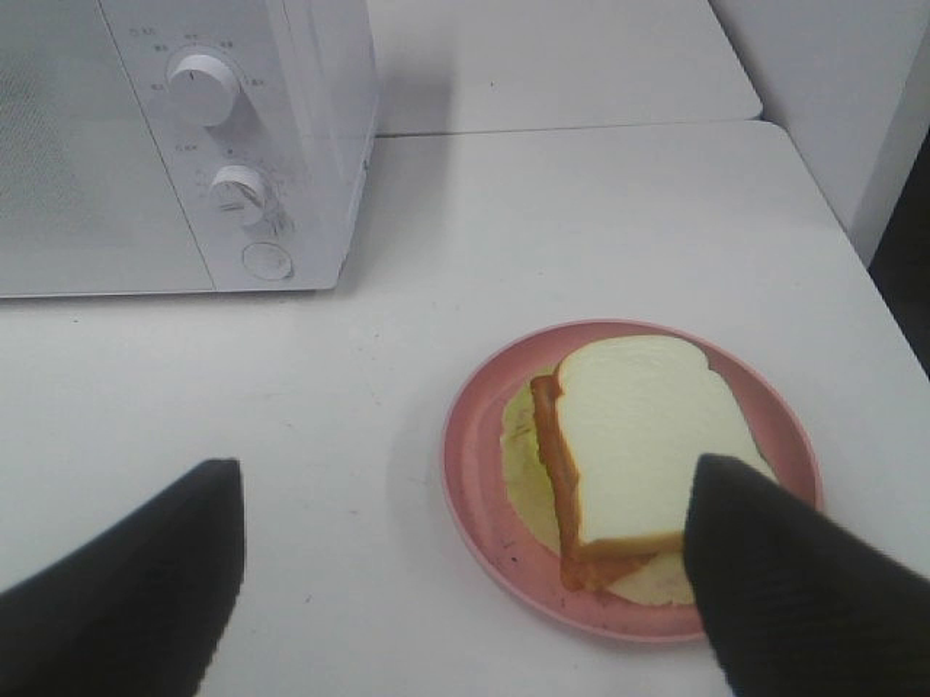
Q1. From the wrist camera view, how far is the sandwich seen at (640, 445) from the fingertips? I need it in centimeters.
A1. 29 centimeters

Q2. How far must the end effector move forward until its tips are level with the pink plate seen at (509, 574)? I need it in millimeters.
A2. 214 millimeters

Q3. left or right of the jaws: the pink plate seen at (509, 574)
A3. Right

